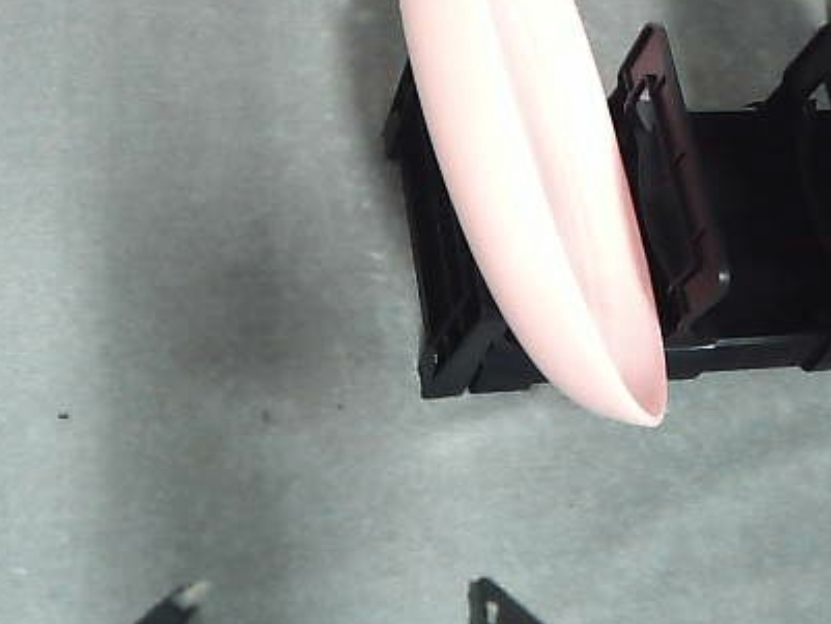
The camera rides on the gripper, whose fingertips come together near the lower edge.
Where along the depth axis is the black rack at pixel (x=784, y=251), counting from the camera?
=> Approximately 0.383 meters
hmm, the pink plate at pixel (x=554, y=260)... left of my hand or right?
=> Right
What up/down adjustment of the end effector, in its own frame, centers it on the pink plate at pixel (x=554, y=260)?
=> Up: 0.020 meters
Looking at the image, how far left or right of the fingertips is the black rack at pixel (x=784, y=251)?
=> Right: 0.180 meters
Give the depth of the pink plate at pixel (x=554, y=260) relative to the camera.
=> Approximately 0.229 meters
